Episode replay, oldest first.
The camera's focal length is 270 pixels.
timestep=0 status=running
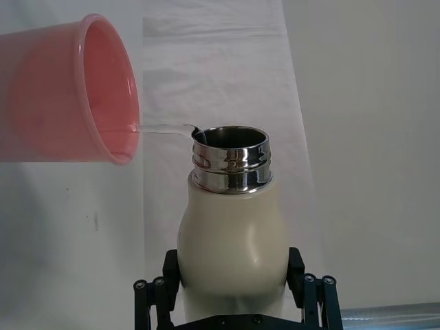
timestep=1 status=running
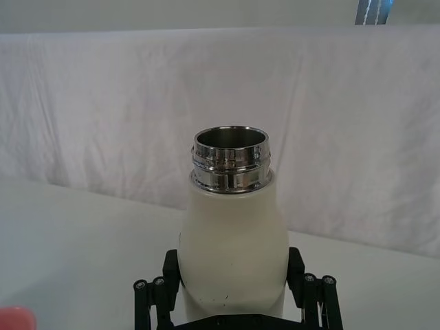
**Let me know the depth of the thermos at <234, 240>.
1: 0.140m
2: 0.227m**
1: 0.140m

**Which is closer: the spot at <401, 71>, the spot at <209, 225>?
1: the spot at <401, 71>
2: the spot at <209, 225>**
2: the spot at <209, 225>

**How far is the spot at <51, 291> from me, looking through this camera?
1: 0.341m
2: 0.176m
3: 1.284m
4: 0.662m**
1: 0.341m

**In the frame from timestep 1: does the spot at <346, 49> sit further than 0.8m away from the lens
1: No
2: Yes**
1: No

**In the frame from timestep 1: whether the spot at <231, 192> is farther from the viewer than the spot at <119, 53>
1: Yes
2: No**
2: No

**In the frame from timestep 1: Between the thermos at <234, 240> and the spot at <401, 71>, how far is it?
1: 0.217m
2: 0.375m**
2: 0.375m

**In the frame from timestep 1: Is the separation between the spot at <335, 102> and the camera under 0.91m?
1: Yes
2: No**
1: Yes

